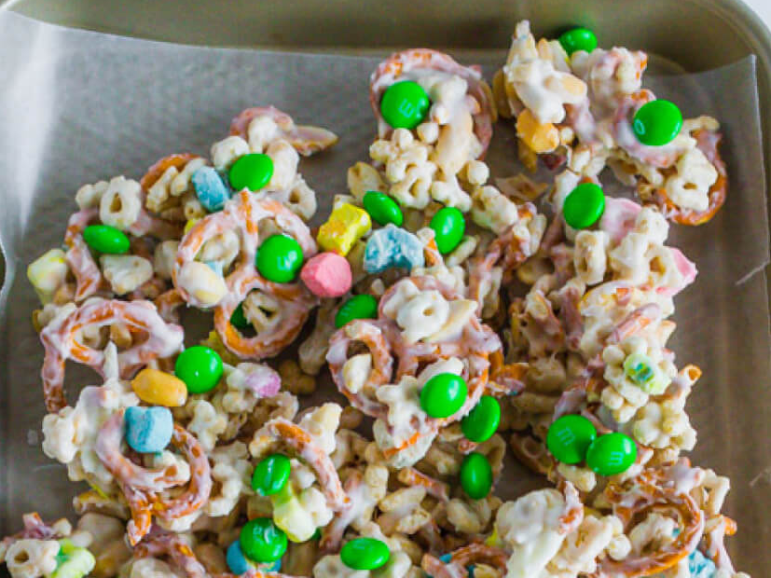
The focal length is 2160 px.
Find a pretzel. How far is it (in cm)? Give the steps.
Position in the image: (248, 275)
Endpoints: (234, 198), (271, 355)
Size in the image = √((271 − 234)² + (355 − 198)²) = 161 px
Actual size ≈ 4.1 cm
Depth = focal length × actual size / size in the image = 2160 × 4.1 / 161 = 55.0 cm
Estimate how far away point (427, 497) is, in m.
0.559
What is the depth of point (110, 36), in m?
0.573
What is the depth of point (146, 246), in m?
0.568
